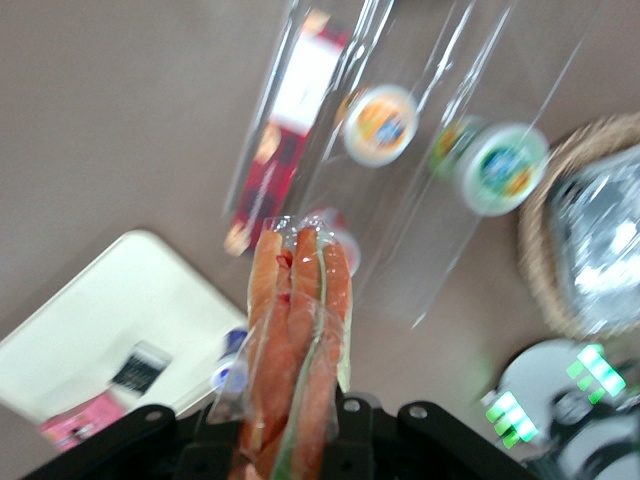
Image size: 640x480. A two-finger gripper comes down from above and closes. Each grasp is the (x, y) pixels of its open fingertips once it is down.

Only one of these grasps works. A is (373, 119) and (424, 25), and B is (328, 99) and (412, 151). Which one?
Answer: B

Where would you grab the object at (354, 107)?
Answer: [[350, 164], [399, 78]]

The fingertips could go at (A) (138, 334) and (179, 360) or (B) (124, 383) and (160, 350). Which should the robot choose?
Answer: B

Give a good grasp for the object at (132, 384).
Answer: [[118, 355], [163, 378]]

